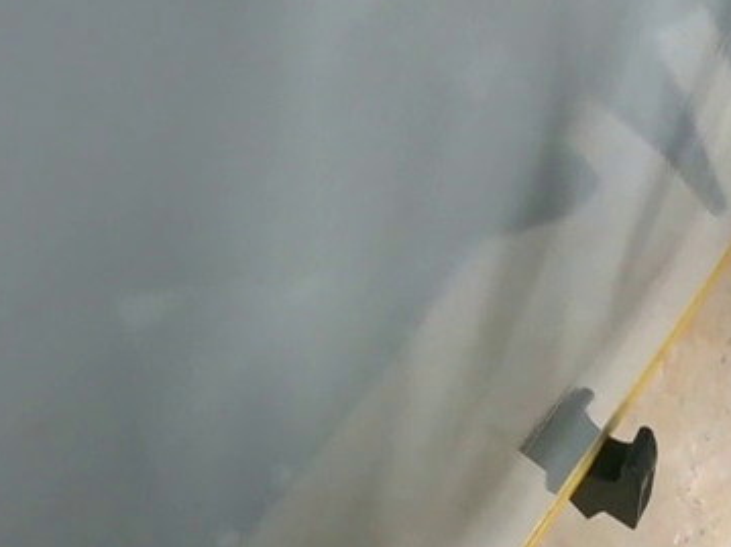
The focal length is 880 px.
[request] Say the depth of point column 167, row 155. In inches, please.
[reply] 8.1 inches
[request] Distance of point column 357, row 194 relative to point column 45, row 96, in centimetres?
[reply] 7.3 centimetres
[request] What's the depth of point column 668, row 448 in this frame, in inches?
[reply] 11.4 inches
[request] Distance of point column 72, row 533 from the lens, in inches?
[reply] 3.2 inches
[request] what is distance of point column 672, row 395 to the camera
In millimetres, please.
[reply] 292 millimetres
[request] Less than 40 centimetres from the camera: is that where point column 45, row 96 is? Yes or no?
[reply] yes
